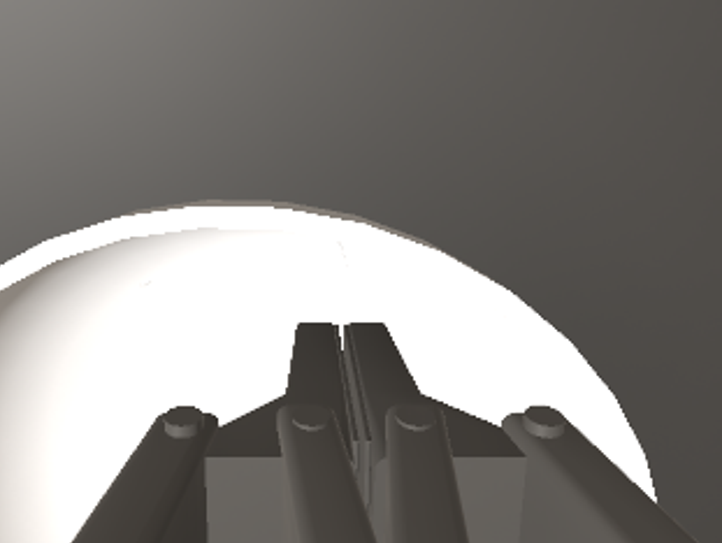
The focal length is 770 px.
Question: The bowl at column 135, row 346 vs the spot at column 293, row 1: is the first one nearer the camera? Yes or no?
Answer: No

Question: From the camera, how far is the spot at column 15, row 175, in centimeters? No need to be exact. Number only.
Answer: 14

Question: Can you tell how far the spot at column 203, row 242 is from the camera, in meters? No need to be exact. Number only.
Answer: 0.13

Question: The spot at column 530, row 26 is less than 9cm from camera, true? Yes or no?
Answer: No

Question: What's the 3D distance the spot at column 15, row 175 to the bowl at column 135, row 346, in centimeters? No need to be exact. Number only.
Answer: 4

